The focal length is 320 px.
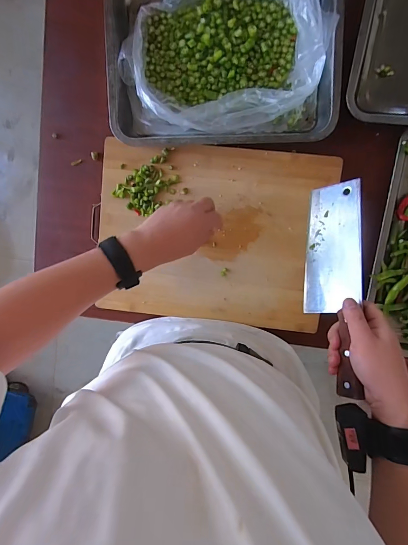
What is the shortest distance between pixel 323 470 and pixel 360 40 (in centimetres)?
56.1

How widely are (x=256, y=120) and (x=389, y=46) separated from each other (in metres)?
0.245

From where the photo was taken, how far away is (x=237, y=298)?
557 mm

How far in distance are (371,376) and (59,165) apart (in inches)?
23.18

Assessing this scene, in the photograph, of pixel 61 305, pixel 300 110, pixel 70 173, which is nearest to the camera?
pixel 61 305

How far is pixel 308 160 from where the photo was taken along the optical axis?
1.698 feet

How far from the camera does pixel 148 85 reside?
0.524m

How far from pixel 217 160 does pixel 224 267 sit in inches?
7.09

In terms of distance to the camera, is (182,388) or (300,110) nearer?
(182,388)

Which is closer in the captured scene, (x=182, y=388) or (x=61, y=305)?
(x=182, y=388)

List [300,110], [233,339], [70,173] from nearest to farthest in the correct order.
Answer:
[233,339], [300,110], [70,173]

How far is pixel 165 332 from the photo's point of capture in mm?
494

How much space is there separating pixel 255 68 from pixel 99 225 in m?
0.368

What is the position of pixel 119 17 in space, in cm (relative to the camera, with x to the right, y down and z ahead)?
(-13.6, -41.1, 51.0)

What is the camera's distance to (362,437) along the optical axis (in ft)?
1.204

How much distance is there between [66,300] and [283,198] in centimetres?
37.1

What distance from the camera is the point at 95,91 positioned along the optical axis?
566 millimetres

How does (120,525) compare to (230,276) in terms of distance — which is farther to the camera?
(230,276)

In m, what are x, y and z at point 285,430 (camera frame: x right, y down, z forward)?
(0.073, 0.142, 0.284)

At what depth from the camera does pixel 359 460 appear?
1.234 ft

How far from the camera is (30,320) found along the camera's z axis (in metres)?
0.327

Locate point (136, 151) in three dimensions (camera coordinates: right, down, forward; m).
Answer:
(-0.115, -0.207, 0.539)

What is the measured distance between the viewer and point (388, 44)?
19.75 inches
